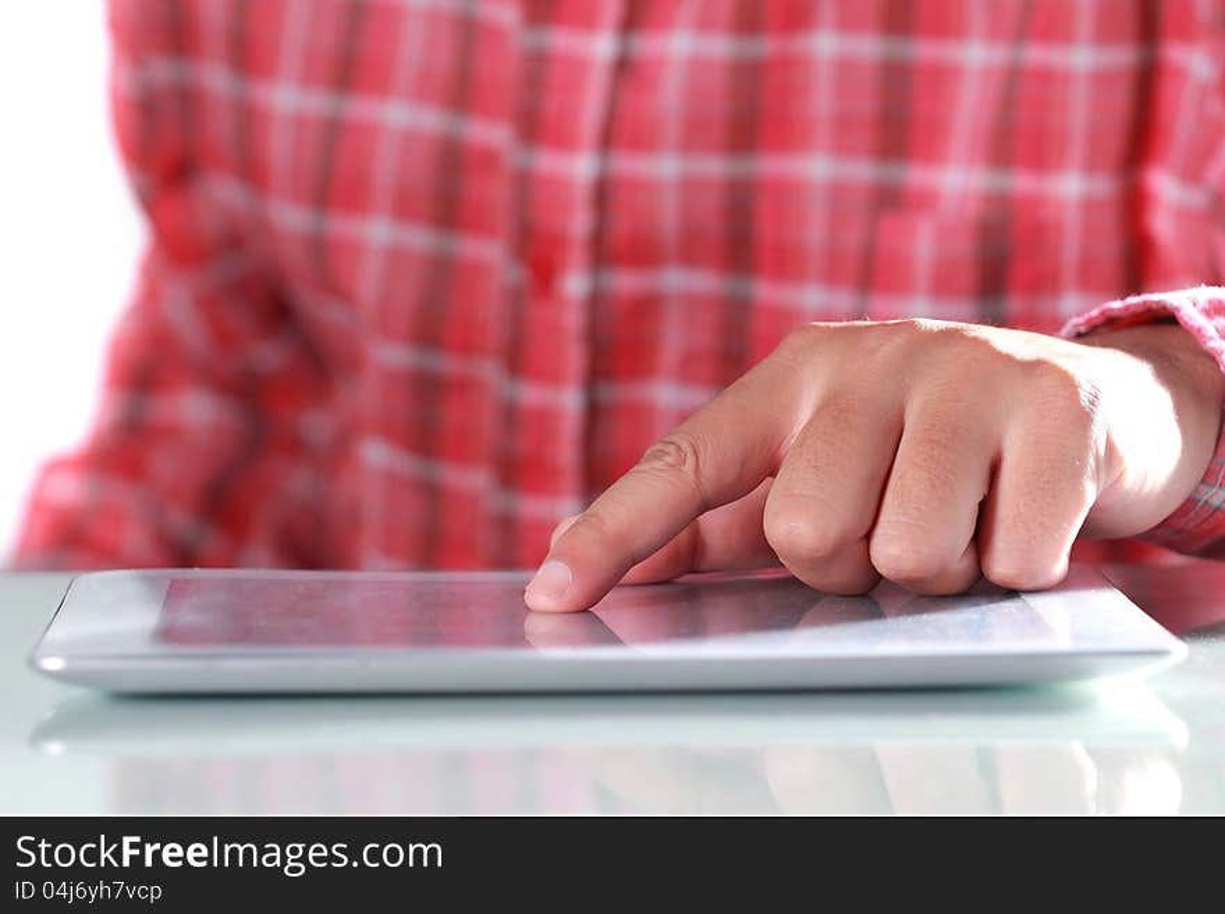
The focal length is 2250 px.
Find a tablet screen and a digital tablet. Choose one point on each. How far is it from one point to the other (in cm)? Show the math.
Tablet screen: at (606, 623), depth: about 48.5 cm
Digital tablet: at (583, 643), depth: about 46.2 cm
Gap across the image: about 0.5 cm
Depth gap = 48.5 - 46.2 = 2.3 cm
Straight-line distance = sqrt(gap across the image^2 + depth gap^2) = sqrt(0.5^2 + 2.3^2) = 2.4 cm
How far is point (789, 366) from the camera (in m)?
0.58
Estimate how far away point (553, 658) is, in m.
0.45
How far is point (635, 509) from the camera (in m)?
0.53
